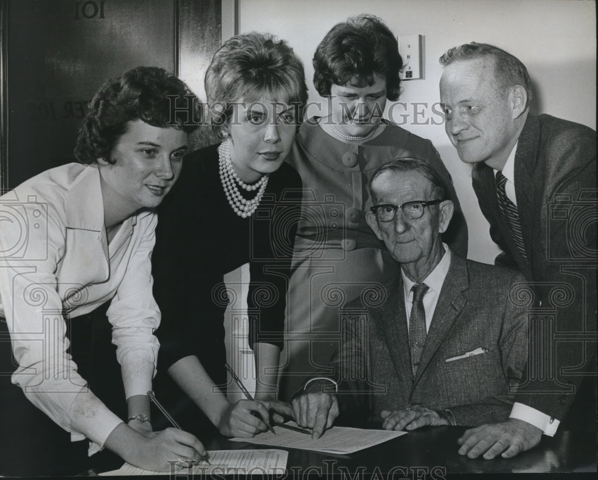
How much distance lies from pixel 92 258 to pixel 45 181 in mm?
336

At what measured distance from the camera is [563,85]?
2.46 meters

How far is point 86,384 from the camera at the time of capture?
2.27 metres

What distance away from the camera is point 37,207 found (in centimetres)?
233

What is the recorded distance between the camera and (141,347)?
233 cm

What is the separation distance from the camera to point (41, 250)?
7.55 feet

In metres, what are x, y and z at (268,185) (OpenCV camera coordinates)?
(-0.11, -0.20, 2.39)

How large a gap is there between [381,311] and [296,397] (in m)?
0.44

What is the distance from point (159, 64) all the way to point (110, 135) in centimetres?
33

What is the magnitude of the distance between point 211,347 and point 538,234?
1280mm

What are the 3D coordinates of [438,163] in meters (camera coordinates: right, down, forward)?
(0.51, -0.28, 2.41)

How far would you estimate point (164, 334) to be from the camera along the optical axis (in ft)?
7.75

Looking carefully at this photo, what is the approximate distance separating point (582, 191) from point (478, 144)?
0.44 m

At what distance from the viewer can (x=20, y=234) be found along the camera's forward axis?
7.61ft

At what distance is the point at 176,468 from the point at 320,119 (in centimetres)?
133

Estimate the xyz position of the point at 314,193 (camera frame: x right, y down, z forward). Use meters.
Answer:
(0.06, -0.17, 2.41)

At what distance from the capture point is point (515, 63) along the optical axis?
2428 mm

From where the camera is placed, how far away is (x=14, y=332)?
7.55ft
